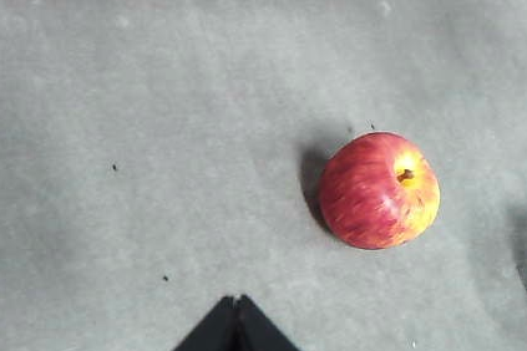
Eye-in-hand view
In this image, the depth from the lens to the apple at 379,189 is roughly 35.3cm.
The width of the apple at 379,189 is 7.6cm.
